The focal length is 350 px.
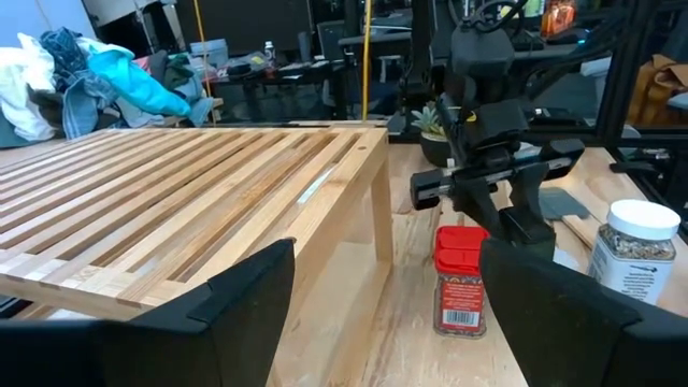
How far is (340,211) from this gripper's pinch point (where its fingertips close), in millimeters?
122

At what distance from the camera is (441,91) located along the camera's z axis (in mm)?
436

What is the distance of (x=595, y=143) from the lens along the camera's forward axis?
2.145 ft

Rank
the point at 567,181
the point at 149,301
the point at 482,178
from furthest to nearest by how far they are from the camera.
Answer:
the point at 567,181, the point at 482,178, the point at 149,301

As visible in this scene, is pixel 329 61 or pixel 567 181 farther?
pixel 329 61

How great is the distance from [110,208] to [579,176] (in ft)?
2.085

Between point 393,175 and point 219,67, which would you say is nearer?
point 393,175

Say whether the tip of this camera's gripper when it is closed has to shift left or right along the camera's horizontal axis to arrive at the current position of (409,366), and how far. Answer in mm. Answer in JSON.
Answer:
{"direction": "right", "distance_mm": 44}

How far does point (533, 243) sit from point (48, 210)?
1.318 feet

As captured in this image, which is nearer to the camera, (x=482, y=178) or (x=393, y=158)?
(x=482, y=178)

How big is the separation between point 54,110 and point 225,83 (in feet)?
3.984

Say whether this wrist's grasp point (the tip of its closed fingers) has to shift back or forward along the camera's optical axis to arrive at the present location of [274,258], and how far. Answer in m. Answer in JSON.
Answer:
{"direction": "back", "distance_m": 0.021}

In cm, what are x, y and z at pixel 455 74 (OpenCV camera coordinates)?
(11.2, -12.7, 35.9)

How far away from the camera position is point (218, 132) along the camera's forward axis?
403mm

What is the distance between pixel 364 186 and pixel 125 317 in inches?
7.10

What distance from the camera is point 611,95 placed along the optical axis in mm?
618

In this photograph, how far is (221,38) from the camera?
2757 mm

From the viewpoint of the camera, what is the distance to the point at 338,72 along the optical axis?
213.4 cm

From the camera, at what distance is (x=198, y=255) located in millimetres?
184

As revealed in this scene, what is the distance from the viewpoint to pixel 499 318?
3.67 inches

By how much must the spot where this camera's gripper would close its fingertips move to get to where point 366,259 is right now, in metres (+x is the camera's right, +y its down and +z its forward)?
(0.013, 0.059, 0.327)

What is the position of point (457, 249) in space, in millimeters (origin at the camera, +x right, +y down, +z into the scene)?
(96, 46, 305)

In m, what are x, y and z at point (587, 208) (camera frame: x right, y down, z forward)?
(0.336, 0.015, 0.482)

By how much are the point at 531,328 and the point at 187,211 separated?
8.51 inches

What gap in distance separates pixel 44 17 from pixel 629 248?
485.7cm

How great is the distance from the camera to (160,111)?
131.8 centimetres

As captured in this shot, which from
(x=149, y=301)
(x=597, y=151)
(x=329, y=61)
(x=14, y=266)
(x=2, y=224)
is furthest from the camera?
(x=329, y=61)
